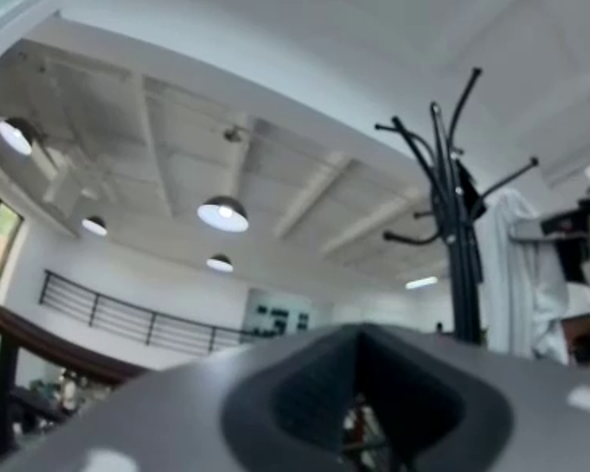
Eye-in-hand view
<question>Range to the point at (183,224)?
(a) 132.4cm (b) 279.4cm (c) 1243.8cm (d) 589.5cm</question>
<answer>(d)</answer>
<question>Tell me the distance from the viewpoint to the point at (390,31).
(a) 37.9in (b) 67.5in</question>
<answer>(b)</answer>
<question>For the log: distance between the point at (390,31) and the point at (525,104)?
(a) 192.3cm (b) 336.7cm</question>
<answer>(a)</answer>
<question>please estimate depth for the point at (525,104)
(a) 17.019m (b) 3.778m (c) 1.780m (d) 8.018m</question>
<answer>(c)</answer>
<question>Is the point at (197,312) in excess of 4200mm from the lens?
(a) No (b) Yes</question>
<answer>(b)</answer>
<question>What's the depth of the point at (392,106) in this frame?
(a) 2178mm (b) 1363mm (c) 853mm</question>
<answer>(b)</answer>
